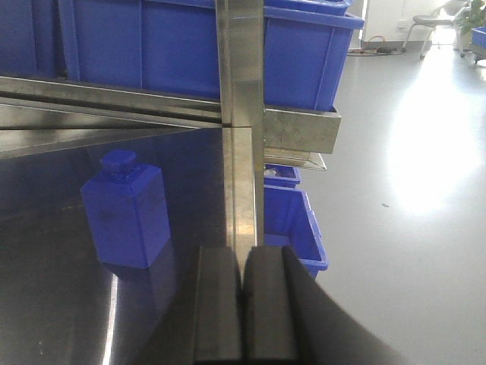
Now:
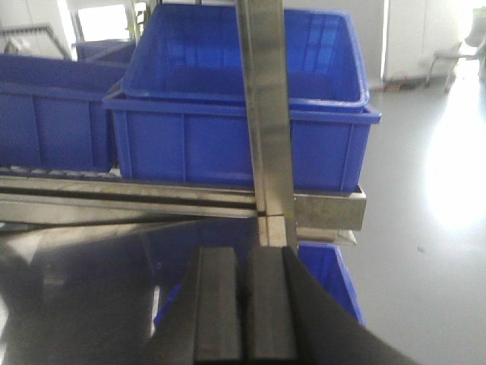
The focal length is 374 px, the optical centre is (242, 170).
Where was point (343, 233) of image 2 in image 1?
[313, 158]
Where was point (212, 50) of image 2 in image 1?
out of view
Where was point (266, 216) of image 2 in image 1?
[232, 127]
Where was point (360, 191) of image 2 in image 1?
[335, 111]
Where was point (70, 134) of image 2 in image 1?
[8, 26]
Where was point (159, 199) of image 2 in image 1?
[111, 106]
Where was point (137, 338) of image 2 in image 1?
[69, 231]
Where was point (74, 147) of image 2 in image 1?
[14, 44]
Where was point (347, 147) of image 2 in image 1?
[325, 57]
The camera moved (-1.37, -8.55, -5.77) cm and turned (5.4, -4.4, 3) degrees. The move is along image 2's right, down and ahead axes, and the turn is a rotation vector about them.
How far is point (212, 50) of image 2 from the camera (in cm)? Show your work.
Same point in image 1: out of view, so can't triangulate
Depth ≈ 85.8 cm
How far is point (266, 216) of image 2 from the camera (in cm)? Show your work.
Same point in image 1: (232, 127)
Lens distortion: small
Corrected for the turn = (232, 127) rotated by (-5.4, 4.4, -3) degrees = (259, 162)
Parallax in y = 162 − 216 = -54 px
Pixels from centre = 162 − 170 = -8 px
Depth = (focal length × move down − pixels from centre × move ahead) / parallax = (374 × (-8.55) − (-8) × (-5.77)) / (-54) = (-3197.7 − 46.16) / (-54) = -3243.86 / (-54) = 60.1 cm
